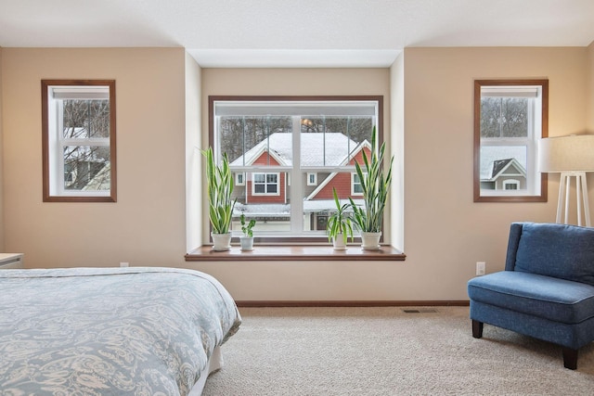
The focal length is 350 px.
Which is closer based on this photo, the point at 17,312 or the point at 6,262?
the point at 17,312

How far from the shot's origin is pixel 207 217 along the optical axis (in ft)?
12.0

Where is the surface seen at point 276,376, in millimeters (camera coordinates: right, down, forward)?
(-120, 1030, 2012)

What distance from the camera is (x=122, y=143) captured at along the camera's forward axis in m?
3.12

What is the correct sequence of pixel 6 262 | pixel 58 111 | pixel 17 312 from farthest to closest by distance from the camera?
pixel 58 111, pixel 6 262, pixel 17 312

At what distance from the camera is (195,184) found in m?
3.42

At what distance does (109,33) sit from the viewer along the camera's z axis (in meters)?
2.95

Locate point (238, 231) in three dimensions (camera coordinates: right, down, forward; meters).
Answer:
(-0.64, 0.36, 3.79)

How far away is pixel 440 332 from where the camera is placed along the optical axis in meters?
2.62

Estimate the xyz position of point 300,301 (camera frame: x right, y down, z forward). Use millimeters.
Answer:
(30, 954, 3211)

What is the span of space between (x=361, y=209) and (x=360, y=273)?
690 millimetres

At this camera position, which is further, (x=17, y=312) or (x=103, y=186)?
(x=103, y=186)

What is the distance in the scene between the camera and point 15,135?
10.3ft

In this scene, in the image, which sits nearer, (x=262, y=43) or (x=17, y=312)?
(x=17, y=312)

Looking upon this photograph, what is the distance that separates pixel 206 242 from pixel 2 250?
5.84 ft

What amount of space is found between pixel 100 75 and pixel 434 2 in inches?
113

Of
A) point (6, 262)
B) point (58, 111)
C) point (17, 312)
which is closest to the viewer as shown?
point (17, 312)

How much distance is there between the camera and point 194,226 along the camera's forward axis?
3.39 m

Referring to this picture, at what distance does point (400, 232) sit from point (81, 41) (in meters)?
3.33

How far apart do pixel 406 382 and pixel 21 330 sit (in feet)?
5.92

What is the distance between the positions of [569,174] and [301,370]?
8.84 feet

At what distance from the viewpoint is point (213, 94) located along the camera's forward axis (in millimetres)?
3621

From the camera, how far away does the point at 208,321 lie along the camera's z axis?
1573mm
